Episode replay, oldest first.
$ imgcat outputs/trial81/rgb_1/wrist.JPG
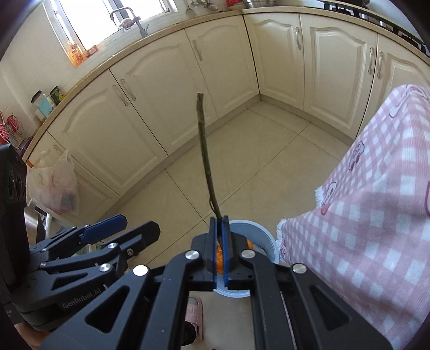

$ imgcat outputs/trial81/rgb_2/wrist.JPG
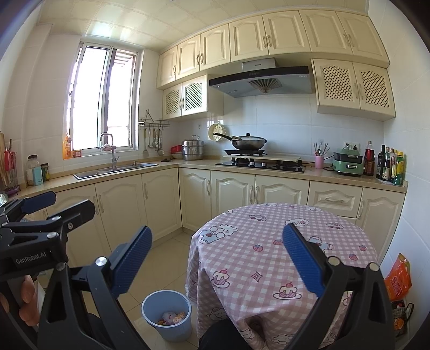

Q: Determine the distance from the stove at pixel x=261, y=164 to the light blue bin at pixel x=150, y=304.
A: 126.0 centimeters
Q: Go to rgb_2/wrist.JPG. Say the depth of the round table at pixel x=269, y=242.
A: 43.5 centimeters
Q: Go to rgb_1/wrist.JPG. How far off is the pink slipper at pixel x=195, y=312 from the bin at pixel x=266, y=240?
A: 46.7 centimeters
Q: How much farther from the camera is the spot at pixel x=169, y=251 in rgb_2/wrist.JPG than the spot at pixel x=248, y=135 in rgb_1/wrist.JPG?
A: 38.2 centimeters
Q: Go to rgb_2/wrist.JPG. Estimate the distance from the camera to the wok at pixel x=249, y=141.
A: 144.0 centimeters
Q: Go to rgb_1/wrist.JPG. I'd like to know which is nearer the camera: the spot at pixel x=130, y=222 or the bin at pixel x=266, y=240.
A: the bin at pixel x=266, y=240
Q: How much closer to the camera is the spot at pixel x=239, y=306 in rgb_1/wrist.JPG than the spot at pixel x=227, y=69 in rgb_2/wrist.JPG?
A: 86.3 centimeters
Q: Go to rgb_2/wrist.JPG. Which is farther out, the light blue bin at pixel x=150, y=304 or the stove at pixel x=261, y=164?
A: the stove
